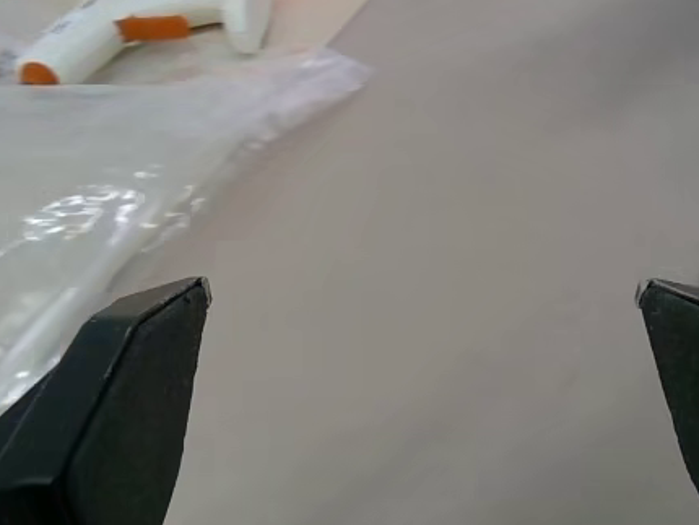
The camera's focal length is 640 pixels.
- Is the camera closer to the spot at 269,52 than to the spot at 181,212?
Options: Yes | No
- No
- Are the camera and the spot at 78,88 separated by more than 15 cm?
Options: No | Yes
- Yes
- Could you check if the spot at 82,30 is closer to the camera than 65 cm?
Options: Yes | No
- Yes
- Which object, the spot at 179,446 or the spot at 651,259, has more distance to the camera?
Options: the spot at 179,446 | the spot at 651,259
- the spot at 651,259
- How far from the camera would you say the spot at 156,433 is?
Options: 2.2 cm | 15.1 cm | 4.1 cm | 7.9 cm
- 7.9 cm
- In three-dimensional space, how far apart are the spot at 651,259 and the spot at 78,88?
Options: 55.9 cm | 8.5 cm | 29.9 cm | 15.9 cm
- 29.9 cm
